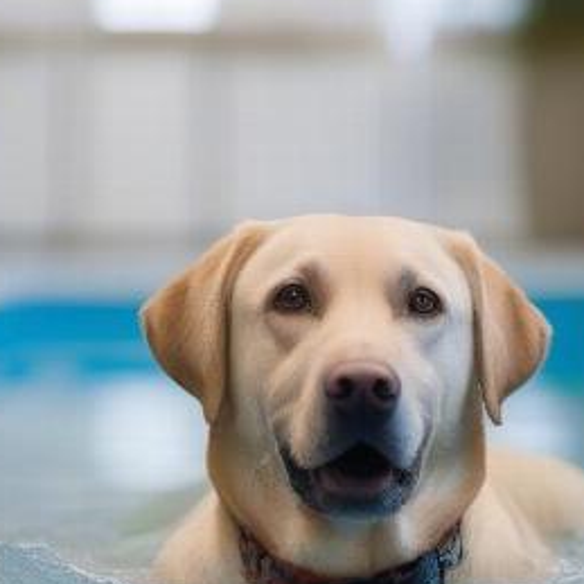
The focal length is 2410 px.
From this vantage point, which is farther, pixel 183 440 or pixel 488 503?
pixel 183 440

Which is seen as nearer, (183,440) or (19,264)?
(183,440)

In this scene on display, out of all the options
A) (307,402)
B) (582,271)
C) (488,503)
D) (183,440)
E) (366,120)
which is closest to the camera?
(307,402)

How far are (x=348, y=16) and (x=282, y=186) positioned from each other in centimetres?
129

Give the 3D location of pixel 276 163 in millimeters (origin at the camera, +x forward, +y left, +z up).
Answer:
(14478, 94, 771)

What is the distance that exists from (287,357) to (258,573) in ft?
1.22

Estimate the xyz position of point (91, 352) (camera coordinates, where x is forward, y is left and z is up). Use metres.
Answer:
(9.13, 0.76, -0.23)

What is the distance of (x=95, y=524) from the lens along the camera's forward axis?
4619 mm

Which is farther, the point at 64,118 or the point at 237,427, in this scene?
the point at 64,118

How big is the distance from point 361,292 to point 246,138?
11604 mm

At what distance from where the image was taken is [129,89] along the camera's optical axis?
1489 cm

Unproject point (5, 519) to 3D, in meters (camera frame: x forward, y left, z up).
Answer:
(4.69, 0.56, -0.44)

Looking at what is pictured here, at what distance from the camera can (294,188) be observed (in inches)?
569

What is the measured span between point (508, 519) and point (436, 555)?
1.18ft

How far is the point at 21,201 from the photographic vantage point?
14913 millimetres

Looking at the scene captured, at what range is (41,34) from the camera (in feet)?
48.4

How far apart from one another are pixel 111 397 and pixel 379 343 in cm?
465

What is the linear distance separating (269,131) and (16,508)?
9.80m

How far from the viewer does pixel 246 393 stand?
312 cm

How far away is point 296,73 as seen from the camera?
1460 centimetres

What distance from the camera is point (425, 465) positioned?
309cm

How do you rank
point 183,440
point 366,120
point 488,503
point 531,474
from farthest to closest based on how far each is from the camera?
point 366,120 → point 183,440 → point 531,474 → point 488,503

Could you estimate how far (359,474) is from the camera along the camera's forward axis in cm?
294
